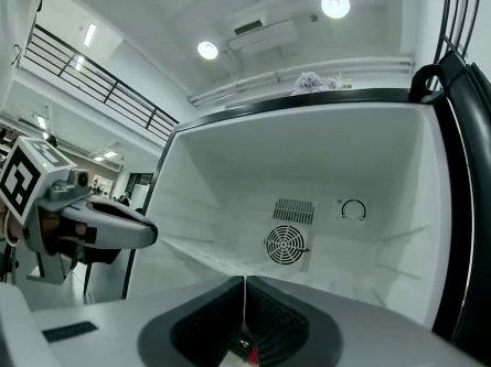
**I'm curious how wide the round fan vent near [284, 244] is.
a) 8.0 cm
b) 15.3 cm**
a

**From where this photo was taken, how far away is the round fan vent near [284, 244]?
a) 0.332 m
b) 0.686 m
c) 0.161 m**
a

